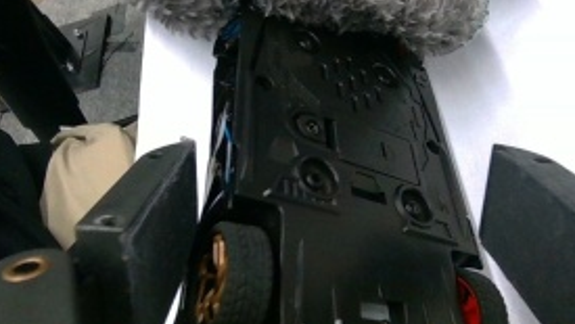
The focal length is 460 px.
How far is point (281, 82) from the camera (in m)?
0.10
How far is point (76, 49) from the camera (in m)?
1.31
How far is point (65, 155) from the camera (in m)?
0.32
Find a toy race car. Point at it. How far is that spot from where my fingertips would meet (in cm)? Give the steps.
Where the fingertips would meet: at (332, 164), depth: about 11.2 cm
Toy race car: at (341, 299), depth: about 7.3 cm
Ahead = object depth - fingertip depth = 7.3 - 11.2 = -3.9 cm
Right of the fingertips: about -0.2 cm
Down from the fingertips: about 1.9 cm
Straight-line distance = sqrt(ahead^2 + right^2 + down^2) = sqrt((-3.9)^2 + (-0.2)^2 + 1.9^2) = 4.3 cm
